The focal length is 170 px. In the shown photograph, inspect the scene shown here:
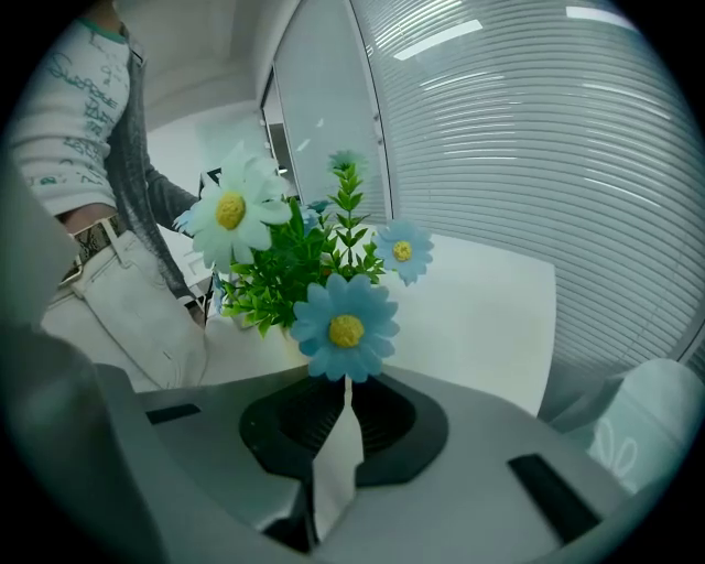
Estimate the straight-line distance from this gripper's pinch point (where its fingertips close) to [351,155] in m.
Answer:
0.144

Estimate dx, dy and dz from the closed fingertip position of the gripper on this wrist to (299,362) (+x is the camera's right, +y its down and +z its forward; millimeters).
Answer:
(-55, 44, 67)

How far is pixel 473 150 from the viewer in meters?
0.331

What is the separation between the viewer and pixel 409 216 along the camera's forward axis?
63.6 cm

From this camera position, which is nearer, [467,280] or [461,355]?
[461,355]

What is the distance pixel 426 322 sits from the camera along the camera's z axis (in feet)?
0.643

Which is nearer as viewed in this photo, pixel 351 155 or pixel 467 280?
pixel 351 155

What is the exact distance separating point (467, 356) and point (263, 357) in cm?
23.6

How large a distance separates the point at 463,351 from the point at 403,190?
2.040 ft

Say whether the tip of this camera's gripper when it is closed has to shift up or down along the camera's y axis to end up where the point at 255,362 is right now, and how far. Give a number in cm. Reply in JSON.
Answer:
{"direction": "down", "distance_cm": 5.3}

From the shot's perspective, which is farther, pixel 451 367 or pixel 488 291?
pixel 488 291

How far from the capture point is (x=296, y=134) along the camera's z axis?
40.73 inches

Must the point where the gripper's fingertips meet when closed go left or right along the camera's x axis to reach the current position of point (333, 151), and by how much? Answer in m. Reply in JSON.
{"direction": "left", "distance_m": 0.106}

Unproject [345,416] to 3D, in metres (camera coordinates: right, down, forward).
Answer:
(-0.007, 0.118, 0.118)

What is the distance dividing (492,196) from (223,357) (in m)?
0.680

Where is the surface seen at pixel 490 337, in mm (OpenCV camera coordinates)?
(157, 68, 153)

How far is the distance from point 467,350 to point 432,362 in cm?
4.3

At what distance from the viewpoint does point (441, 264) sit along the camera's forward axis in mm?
304

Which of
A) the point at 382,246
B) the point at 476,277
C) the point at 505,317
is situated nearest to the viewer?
the point at 382,246

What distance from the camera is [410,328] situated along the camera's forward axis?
19.3cm

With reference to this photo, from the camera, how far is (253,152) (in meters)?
1.727

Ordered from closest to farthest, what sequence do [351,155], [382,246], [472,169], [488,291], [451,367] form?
1. [382,246]
2. [351,155]
3. [451,367]
4. [488,291]
5. [472,169]

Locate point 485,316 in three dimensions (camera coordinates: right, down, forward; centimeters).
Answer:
(17.0, 4.9, 18.0)

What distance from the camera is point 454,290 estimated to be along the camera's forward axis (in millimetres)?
235

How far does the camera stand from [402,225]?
0.285ft

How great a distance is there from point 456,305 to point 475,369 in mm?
96

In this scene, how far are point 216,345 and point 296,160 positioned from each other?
154.0 centimetres
